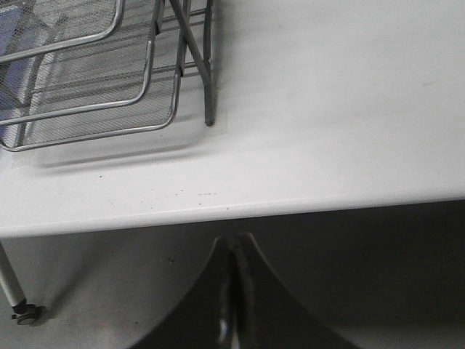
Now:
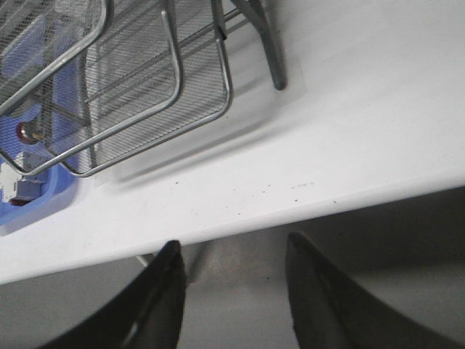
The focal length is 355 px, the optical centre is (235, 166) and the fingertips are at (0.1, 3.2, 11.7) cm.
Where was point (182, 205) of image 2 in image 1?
[100, 195]
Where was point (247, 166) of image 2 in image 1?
[168, 173]
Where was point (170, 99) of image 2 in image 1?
[131, 100]
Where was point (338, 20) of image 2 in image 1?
[258, 93]
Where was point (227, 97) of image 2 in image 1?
[170, 116]
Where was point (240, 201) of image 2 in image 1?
[155, 198]
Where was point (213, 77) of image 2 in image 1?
[161, 103]
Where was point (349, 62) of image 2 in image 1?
[259, 121]
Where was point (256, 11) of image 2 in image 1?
[206, 69]
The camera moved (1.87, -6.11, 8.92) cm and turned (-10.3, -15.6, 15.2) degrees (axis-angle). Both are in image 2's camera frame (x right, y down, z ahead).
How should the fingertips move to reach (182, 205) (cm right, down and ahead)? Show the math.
In image 1: (100, 195)
Lens distortion: small
Corrected for the turn = (100, 195) rotated by (10.3, 15.6, -15.2) degrees = (205, 151)
Parallax in y = 151 - 205 = -54 px
Pixels from centre = 151 - 166 = -15 px
Depth = (focal length · move down - pixels from centre · move ahead) / parallax = (355 · (-6.11) - (-15) · 8.92) / (-54) = (-2169.05 - (-133.8)) / (-54) = -2035.25 / (-54) = 37.7 cm
Right of the camera = (x - centre x) · depth / focal length = (182 - 235) · 37.7 / 355 = -5.6 cm
Down from the camera = (y - centre y) · depth / focal length = (205 - 166) · 37.7 / 355 = 4.1 cm
From the fingertips = (right, down, depth) - fingertips = (-5.6, 4.1, 37.7) - (0.1, 3.2, 11.7) = (-5.7, 0.9, 26.0) cm
Between the fingers? no
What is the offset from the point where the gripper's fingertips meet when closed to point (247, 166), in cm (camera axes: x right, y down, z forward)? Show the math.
In image 1: (168, 173)
Lens distortion: small
Corrected for the turn = (168, 173) rotated by (10.3, 15.6, -15.2) degrees = (260, 114)
Parallax in y = 114 - 166 = -52 px
Pixels from centre = 114 - 166 = -52 px
Depth = (focal length · move down - pixels from centre · move ahead) / parallax = (355 · (-6.11) - (-52) · 8.92) / (-52) = (-2169.05 - (-463.84)) / (-52) = -1705.21 / (-52) = 32.8 cm
Right of the camera = (x - centre x) · depth / focal length = (247 - 235) · 32.8 / 355 = 1.1 cm
Down from the camera = (y - centre y) · depth / focal length = (166 - 166) · 32.8 / 355 = 0.0 cm
From the fingertips = (right, down, depth) - fingertips = (1.1, 0.0, 32.8) - (0.1, 3.2, 11.7) = (1.0, -3.2, 21.1) cm
Between the fingers? no
